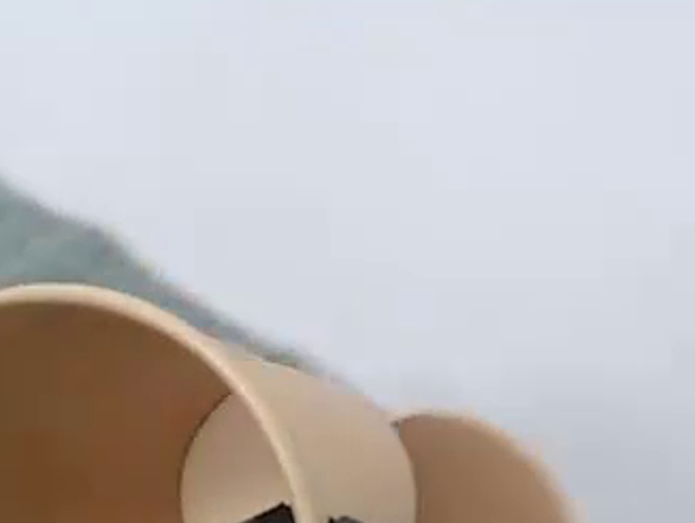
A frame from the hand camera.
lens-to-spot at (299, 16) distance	0.507 metres.
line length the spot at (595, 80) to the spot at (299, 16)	0.154 metres.
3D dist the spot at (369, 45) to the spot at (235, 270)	0.172 metres.
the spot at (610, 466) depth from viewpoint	0.541 metres.
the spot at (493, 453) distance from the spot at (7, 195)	0.419 metres.
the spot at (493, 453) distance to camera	0.341 metres.
